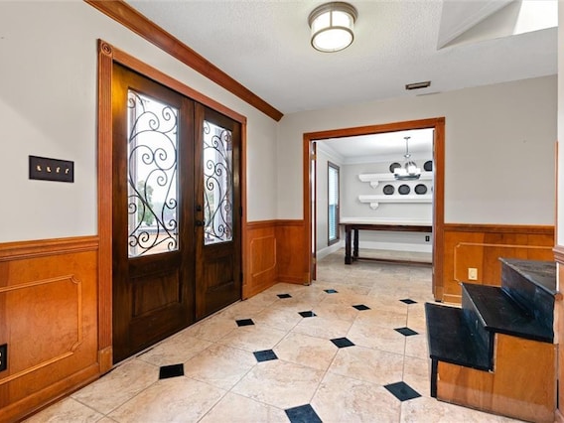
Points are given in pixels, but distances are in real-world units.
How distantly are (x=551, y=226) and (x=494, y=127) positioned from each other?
1172 mm

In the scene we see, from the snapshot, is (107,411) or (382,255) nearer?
(107,411)

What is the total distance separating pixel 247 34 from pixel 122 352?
253 cm

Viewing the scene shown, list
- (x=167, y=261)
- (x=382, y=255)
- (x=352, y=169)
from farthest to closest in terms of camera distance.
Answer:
(x=352, y=169) > (x=382, y=255) > (x=167, y=261)

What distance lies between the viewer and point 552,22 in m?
2.17

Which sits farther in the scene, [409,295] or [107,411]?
[409,295]

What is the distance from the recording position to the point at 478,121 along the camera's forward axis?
3.16 metres

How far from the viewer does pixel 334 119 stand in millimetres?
3797

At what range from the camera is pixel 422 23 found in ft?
6.83

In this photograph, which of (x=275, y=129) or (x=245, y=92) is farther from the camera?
(x=275, y=129)

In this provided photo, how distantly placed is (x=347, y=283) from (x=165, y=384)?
9.30 ft

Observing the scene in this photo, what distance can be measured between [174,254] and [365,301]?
7.17ft

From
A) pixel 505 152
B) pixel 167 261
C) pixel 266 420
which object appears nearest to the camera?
pixel 266 420

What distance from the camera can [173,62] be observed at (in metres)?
2.28

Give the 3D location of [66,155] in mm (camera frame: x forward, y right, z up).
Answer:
(1555, -1250, 325)

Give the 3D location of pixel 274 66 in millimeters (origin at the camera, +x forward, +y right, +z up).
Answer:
(2668, -76, 1408)

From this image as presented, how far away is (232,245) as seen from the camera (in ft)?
10.1

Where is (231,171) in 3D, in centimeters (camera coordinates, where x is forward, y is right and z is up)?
(311, -57, 46)

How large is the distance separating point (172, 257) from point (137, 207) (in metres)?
0.52

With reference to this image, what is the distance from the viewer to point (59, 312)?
4.98 feet

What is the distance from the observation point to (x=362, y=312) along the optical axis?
287 centimetres

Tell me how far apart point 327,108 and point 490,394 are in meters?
3.35

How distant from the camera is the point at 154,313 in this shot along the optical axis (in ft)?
6.95
